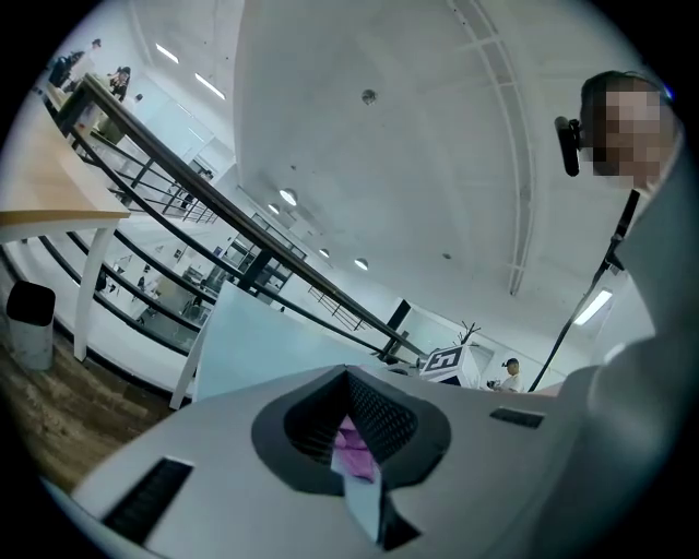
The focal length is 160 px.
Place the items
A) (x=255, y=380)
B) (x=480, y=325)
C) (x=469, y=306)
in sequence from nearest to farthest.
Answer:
(x=255, y=380) < (x=480, y=325) < (x=469, y=306)

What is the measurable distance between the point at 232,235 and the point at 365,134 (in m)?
6.19

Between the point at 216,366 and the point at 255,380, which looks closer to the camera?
the point at 216,366

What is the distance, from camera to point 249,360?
29.1 cm

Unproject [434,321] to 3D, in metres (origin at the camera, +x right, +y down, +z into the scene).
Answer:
(2.944, 1.517, 5.335)

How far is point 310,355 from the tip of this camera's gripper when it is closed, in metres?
0.51

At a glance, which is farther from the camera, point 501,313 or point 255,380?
point 501,313

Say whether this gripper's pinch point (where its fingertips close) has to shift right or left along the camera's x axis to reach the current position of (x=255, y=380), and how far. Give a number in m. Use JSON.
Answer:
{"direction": "left", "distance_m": 0.185}

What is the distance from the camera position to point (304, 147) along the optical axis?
10.147 ft

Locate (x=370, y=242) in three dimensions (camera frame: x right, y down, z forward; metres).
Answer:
(0.626, -1.096, 4.957)

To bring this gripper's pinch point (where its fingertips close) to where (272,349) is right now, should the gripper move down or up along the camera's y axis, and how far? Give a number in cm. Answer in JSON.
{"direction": "down", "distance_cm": 13.8}

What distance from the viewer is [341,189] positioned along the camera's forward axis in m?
3.81

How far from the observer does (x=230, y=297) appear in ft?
1.60

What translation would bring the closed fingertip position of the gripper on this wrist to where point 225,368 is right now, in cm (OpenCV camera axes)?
(-22.4, 10.3, 11.4)

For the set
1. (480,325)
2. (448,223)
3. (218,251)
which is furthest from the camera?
(218,251)

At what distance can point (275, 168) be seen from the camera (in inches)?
154.18

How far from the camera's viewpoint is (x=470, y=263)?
11.222ft

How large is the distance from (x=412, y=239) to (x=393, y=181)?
152.7 centimetres

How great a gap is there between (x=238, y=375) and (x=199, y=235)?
20.016ft

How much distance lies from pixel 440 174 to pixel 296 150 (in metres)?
3.19

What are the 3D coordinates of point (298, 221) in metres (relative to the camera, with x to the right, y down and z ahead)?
(-1.997, -2.228, 6.023)

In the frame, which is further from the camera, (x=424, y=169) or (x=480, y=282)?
(x=480, y=282)

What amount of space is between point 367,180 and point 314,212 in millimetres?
2446

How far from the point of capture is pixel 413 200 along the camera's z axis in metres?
3.08

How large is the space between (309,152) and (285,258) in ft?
12.22

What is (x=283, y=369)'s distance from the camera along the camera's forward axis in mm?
352

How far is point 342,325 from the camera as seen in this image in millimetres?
5883
